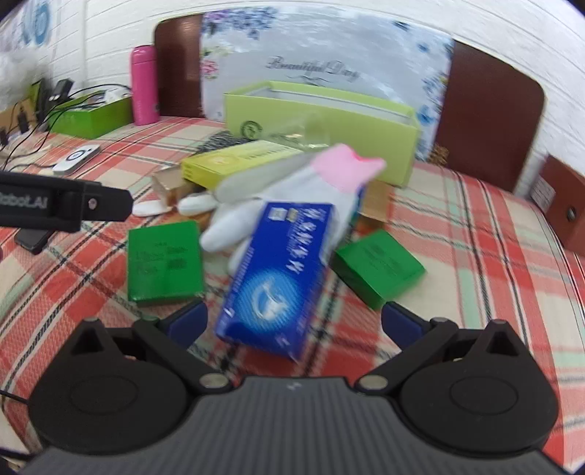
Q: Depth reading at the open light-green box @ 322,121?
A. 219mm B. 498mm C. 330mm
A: C. 330mm
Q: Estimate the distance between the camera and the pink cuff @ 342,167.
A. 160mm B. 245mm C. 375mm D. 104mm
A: B. 245mm
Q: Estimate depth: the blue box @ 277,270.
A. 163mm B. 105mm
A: A. 163mm
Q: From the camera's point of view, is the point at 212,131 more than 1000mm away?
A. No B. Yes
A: A. No
